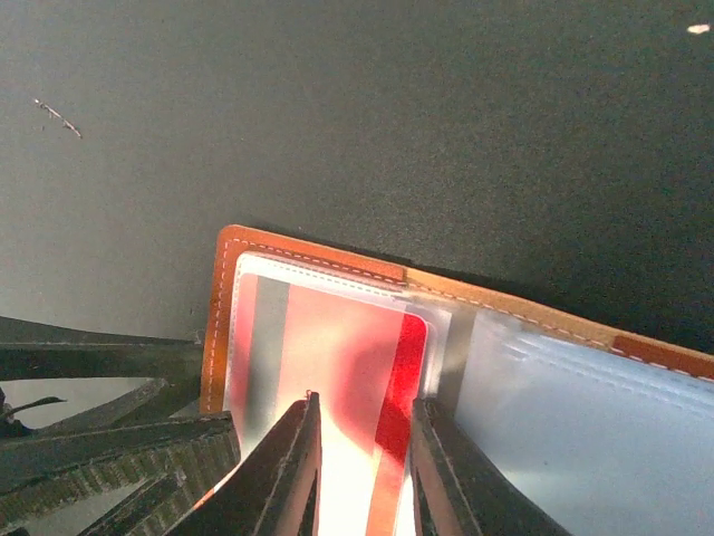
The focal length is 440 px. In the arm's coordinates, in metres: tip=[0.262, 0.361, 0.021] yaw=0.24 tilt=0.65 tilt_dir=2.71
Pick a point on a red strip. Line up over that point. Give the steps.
Red strip: at (395, 418)
Going straight down, the gripper lands at: (376, 413)
Offset right in the picture ≈ 0.005 m
Offset up in the picture ≈ 0.000 m
Picture right, in the arm's axes = (cos(yaw), sin(yaw)) = (cos(0.24), sin(0.24)) = (0.971, 0.238)
Picture up, in the arm's axes = (-sin(yaw), cos(yaw)) = (-0.238, 0.971)
Move = offset right * picture right + offset up * picture up = 0.005 * (0.971, 0.238) + 0.000 * (-0.238, 0.971) = (0.005, 0.001) m
New position = tip + move = (0.262, 0.361) + (0.005, 0.001) = (0.267, 0.362) m
Distance to move = sqrt(0.005^2 + 0.001^2) = 0.005 m
Lined up already (within 0.02 m)? 0.005 < 0.02, so yes
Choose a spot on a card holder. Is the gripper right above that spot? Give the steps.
Card holder: at (586, 410)
Going straight down, the gripper lands at: (376, 413)
Offset right in the picture ≈ 0.043 m
Offset up in the picture ≈ 0.007 m
Picture right, in the arm's axes = (cos(yaw), sin(yaw)) = (cos(0.24), sin(0.24)) = (0.971, 0.238)
Picture up, in the arm's axes = (-sin(yaw), cos(yaw)) = (-0.238, 0.971)
Move = offset right * picture right + offset up * picture up = 0.043 * (0.971, 0.238) + 0.007 * (-0.238, 0.971) = (0.040, 0.017) m
New position = tip + move = (0.262, 0.361) + (0.040, 0.017) = (0.302, 0.378) m
Distance to move = sqrt(0.040^2 + 0.017^2) = 0.043 m
Lined up (within 0.02 m)? 0.043 >= 0.02, so no
